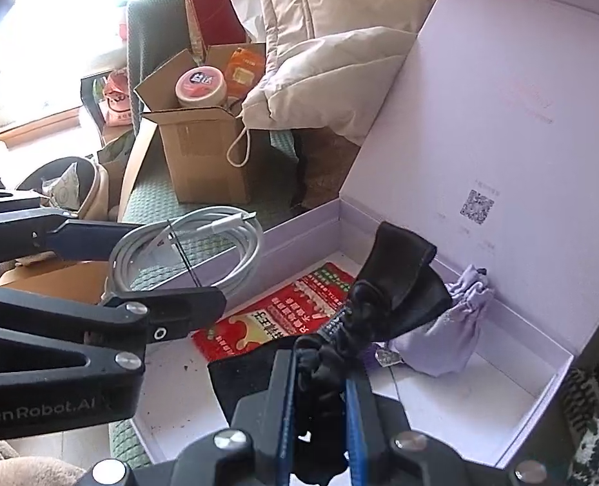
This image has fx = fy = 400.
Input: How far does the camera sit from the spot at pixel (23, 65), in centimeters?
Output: roughly 176.5 centimeters
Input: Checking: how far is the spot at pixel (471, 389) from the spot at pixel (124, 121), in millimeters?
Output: roughly 1254 millimeters
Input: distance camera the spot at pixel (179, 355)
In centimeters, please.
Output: roughly 27.9 centimeters
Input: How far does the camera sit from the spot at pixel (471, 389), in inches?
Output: roughly 9.7 inches
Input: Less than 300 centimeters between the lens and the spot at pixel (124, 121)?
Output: yes
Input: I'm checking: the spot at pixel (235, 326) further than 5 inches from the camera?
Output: yes
